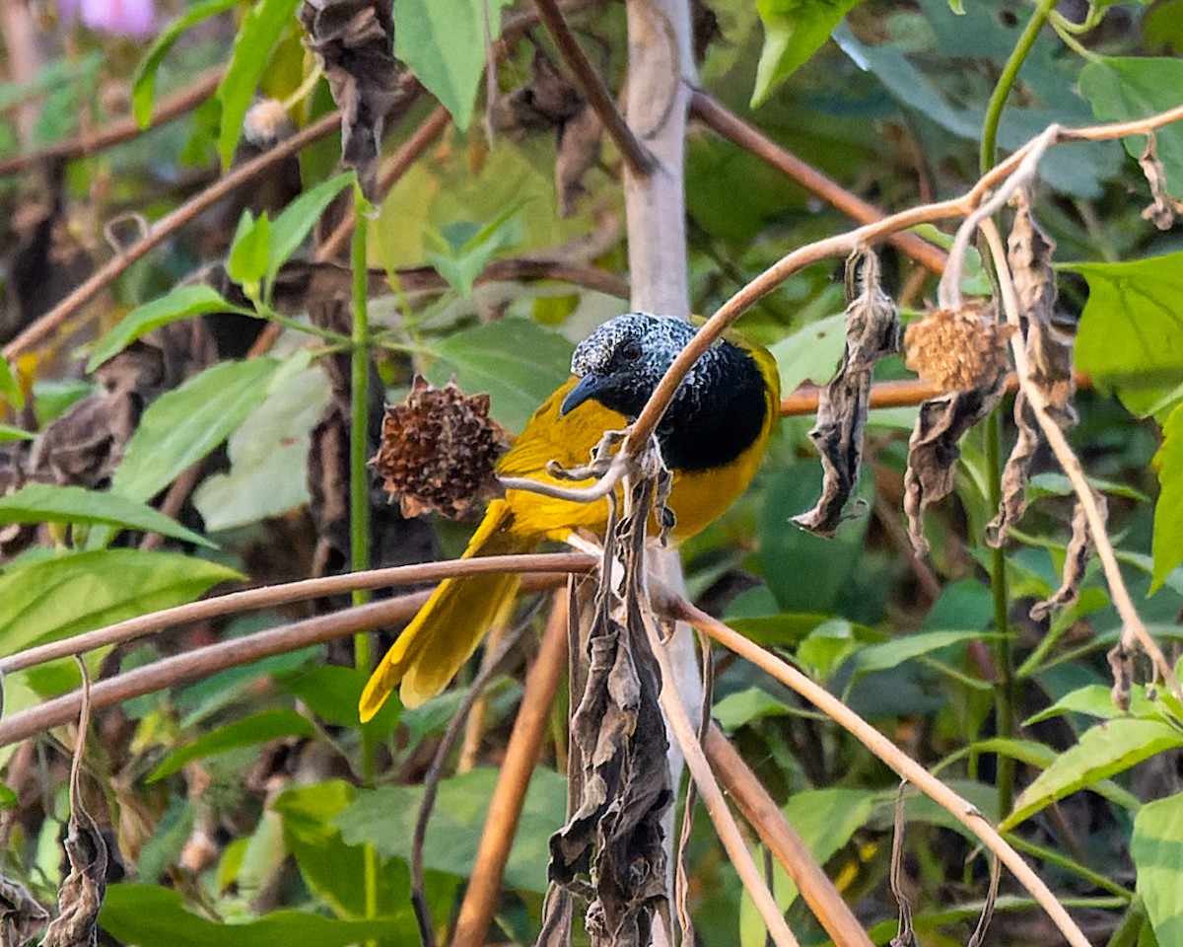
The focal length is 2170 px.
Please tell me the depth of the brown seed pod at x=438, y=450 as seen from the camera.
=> Approximately 57.2 centimetres.
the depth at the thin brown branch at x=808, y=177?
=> About 76.8 centimetres from the camera.
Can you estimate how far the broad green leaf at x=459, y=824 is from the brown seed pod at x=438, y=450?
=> Roughly 19.6 centimetres.
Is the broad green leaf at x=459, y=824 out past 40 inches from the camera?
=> no
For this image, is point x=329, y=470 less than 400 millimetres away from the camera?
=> no
